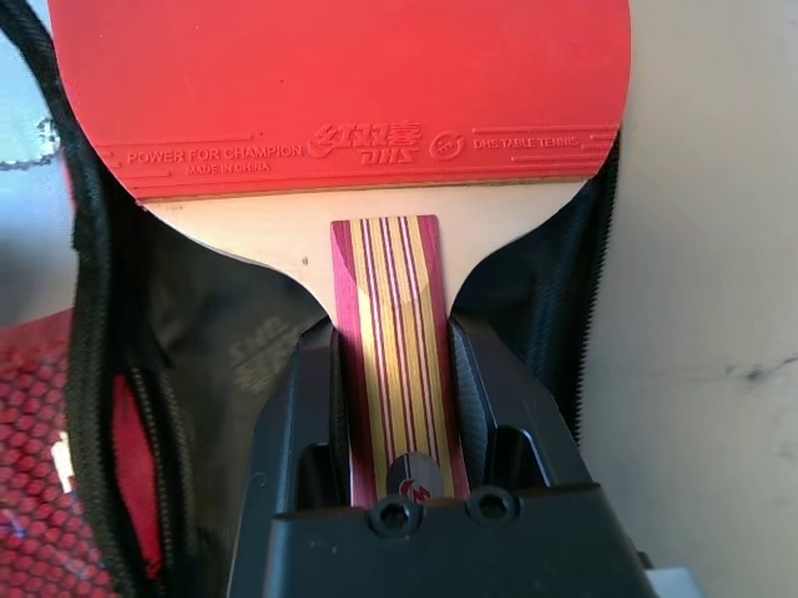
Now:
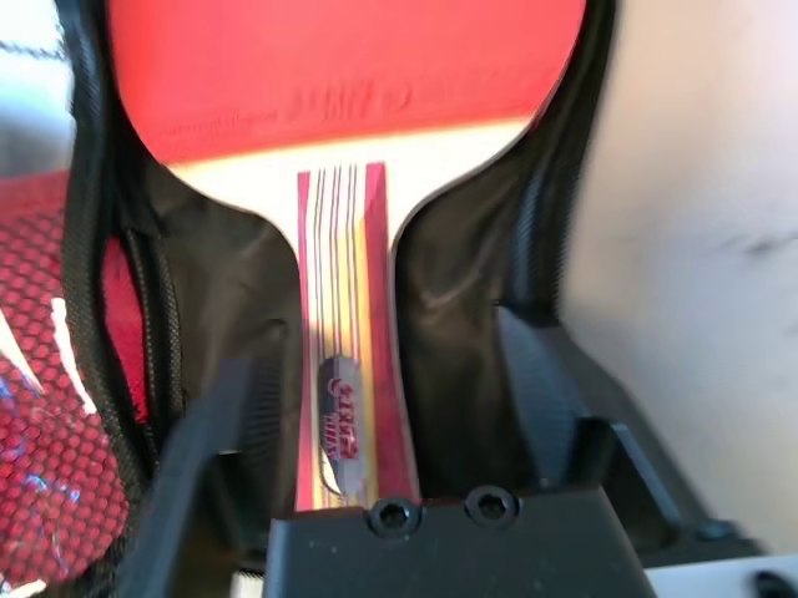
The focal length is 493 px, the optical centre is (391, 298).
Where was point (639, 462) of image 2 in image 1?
on the gripper
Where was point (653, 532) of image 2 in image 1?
on the gripper
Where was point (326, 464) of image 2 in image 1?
out of view
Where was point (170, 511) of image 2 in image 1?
on the gripper
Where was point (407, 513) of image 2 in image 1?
on the gripper
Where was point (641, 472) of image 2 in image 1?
on the gripper
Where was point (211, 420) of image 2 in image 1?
on the gripper
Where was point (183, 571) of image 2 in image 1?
on the gripper
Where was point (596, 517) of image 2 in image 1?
on the gripper
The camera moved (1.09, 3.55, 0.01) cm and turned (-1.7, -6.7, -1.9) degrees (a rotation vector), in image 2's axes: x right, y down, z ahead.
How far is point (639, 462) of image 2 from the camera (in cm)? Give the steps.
Match in image 1: it moves with the camera, so can't triangulate
Estimated depth ≈ 7.9 cm
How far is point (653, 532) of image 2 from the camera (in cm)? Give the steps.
Match in image 1: it moves with the camera, so can't triangulate
Estimated depth ≈ 7.4 cm
